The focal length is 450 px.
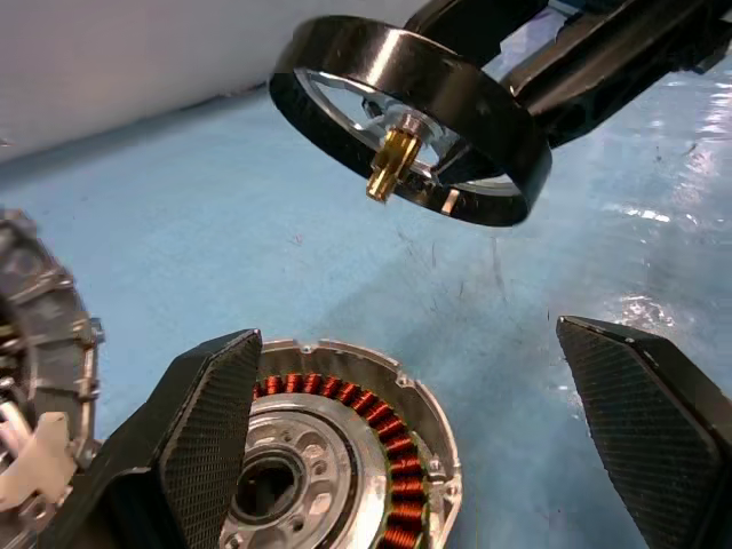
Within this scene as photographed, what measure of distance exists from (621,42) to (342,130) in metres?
0.08

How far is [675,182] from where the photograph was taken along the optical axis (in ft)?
0.88

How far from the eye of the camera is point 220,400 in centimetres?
7.9

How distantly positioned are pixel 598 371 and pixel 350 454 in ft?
0.21

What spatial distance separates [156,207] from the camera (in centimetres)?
31.4

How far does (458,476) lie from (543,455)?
0.134 feet

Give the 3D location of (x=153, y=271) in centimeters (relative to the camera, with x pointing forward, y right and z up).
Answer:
(24.7, -11.8, 0.4)

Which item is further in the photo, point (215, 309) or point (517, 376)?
point (215, 309)

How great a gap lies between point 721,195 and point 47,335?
32.0 cm

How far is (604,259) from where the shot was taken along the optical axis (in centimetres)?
21.5

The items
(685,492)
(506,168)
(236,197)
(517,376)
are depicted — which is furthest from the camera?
(236,197)

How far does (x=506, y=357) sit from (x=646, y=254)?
0.10 meters

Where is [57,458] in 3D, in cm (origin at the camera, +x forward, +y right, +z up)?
(8.2, -5.8, -3.4)

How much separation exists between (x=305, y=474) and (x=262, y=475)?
13 millimetres

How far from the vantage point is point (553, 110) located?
0.09m

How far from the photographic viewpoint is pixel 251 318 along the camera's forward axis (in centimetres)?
20.7

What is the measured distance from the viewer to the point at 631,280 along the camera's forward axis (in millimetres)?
202

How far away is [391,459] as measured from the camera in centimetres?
12.0

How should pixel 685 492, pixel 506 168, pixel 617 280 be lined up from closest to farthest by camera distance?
pixel 685 492 → pixel 506 168 → pixel 617 280

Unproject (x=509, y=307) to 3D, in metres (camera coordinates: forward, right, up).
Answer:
(0.195, 0.062, -0.012)

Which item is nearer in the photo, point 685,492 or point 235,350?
point 685,492

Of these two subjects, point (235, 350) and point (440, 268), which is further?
point (440, 268)

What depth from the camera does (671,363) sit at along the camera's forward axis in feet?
0.24
